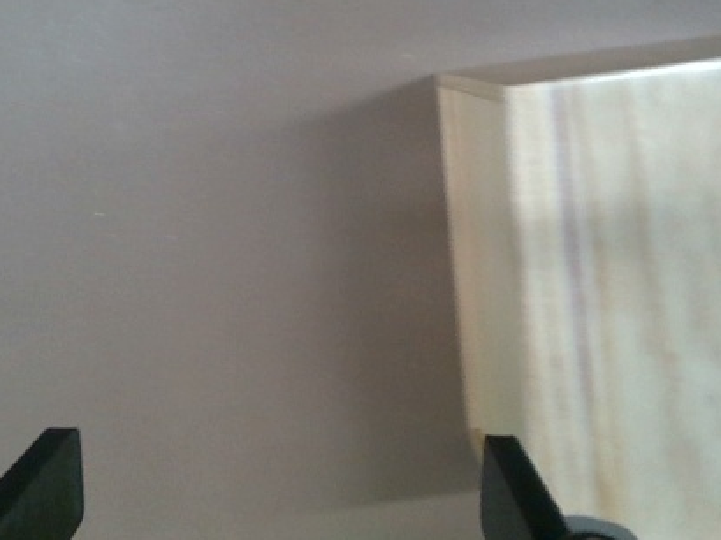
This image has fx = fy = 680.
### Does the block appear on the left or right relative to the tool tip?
right

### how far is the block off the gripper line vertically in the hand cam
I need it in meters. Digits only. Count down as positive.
-0.045

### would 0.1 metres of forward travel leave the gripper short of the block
yep

